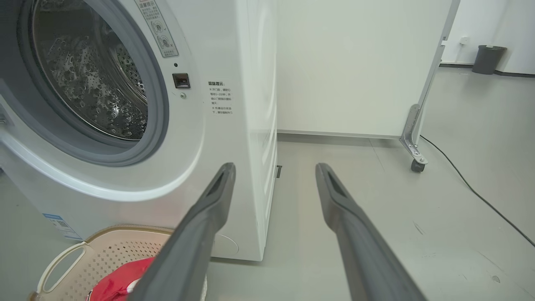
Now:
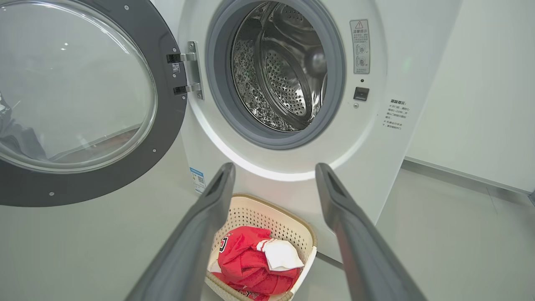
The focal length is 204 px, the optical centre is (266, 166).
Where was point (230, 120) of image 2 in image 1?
[57, 143]
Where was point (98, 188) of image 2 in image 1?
out of view
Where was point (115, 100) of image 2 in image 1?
out of view
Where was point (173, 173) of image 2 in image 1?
[39, 221]
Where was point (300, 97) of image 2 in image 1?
hidden
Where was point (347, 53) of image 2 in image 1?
[145, 34]
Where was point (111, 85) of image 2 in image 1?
out of view
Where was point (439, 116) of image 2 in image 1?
[315, 88]
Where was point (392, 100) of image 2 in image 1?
[209, 83]
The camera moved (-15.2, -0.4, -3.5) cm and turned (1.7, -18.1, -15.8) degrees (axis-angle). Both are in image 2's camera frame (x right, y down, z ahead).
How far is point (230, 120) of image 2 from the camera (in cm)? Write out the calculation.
Match in image 1: (57, 143)
Lens distortion: too large to triangulate
Depth ≈ 53.1 cm
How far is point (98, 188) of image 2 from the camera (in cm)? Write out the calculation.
Match in image 1: out of view, so can't triangulate
Depth ≈ 42.7 cm
